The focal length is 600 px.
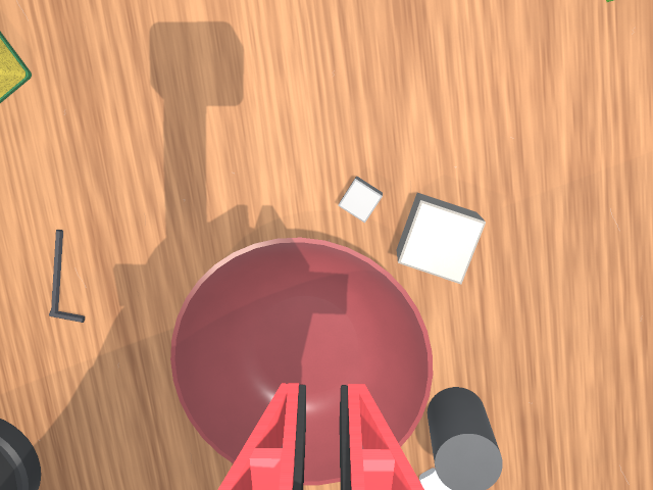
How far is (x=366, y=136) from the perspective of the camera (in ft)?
1.29

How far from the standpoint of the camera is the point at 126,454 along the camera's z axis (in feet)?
1.51

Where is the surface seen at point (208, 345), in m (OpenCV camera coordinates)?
(-0.081, 0.069, 0.415)

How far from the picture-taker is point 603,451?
425 mm

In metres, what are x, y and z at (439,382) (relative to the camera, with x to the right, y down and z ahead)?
(0.080, 0.097, 0.425)

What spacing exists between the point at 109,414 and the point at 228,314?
13.1cm

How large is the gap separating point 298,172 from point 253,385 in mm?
156

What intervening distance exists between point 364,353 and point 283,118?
0.17 metres

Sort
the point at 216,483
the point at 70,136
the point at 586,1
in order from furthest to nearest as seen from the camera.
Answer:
the point at 216,483 → the point at 70,136 → the point at 586,1

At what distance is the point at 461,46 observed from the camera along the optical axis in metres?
0.38

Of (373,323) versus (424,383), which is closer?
(424,383)

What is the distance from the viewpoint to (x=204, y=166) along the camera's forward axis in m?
0.41

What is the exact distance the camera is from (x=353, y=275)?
1.300 ft

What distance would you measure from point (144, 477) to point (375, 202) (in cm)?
28.1

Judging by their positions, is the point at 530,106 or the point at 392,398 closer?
the point at 530,106

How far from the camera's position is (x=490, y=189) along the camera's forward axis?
39.4cm

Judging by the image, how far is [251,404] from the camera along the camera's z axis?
0.43 meters
